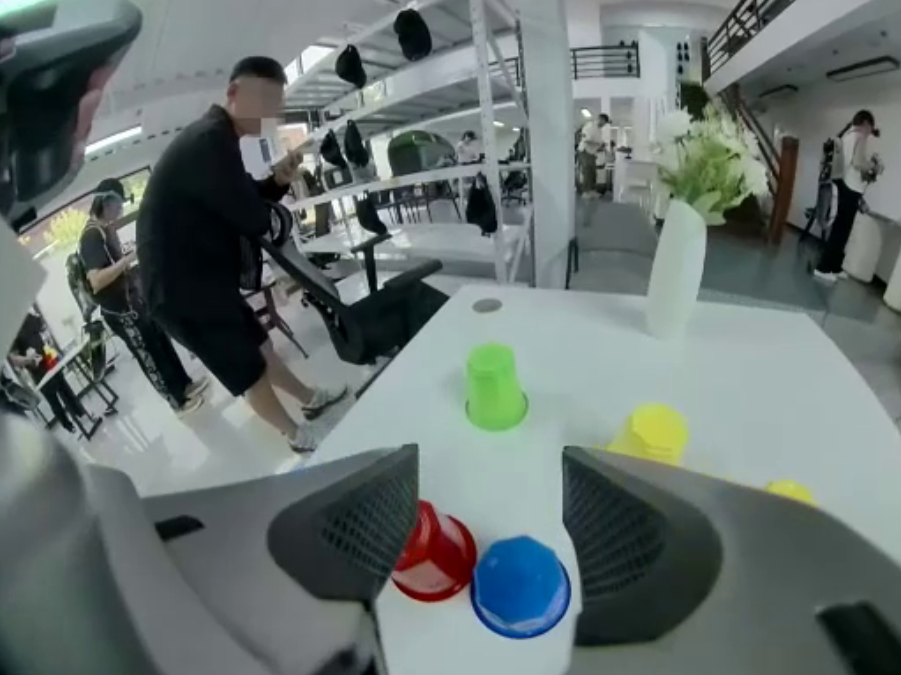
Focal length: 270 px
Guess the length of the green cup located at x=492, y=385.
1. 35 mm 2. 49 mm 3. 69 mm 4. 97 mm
4
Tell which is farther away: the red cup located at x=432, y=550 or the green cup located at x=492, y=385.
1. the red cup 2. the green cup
2
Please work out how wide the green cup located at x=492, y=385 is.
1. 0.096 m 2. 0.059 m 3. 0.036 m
2
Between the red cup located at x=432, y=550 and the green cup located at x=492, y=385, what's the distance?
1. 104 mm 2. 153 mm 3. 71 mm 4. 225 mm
2
